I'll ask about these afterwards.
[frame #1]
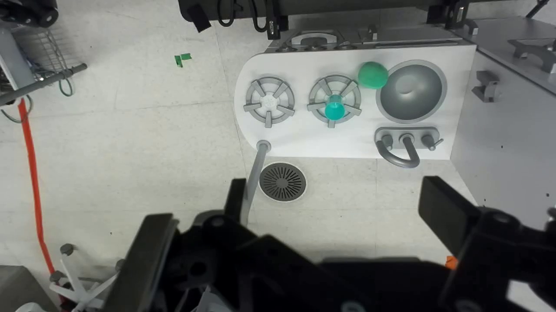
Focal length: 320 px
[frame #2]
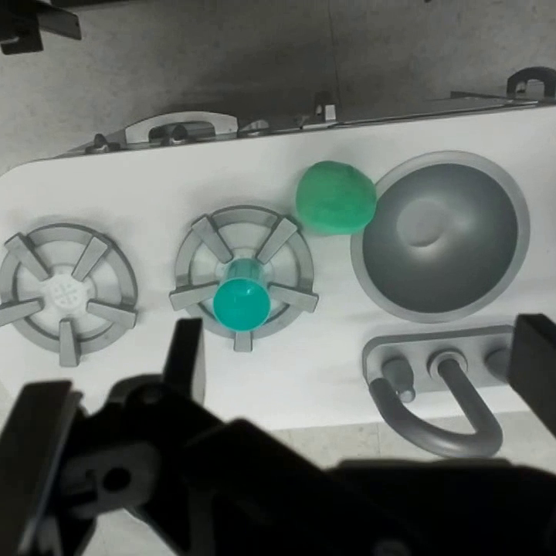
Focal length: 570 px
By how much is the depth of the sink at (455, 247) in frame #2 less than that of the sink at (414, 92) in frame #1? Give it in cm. 25.9
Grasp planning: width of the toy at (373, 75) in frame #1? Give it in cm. 7.2
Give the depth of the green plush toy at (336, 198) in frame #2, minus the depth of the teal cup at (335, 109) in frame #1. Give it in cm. -32.8
